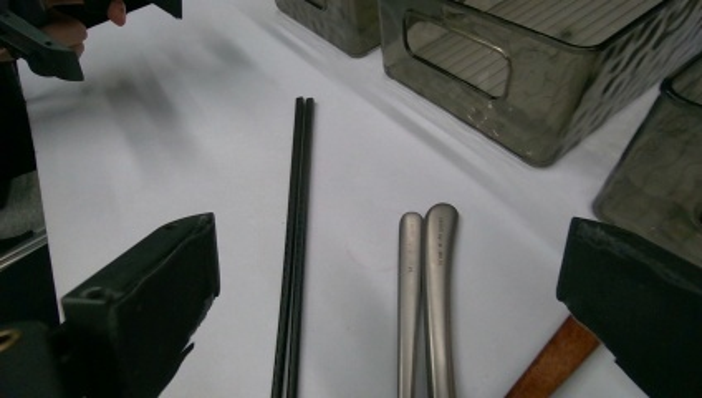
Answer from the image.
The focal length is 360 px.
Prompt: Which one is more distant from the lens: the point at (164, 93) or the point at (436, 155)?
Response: The point at (164, 93)

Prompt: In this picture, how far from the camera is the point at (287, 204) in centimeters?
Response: Approx. 22.6 cm

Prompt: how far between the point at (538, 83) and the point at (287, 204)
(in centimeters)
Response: Approx. 15.4 cm

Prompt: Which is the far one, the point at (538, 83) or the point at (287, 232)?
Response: The point at (287, 232)

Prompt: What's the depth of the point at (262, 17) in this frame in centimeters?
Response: Approx. 38.7 cm

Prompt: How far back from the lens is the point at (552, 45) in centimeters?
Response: Approx. 15.9 cm

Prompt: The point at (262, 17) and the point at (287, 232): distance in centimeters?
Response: Approx. 28.6 cm

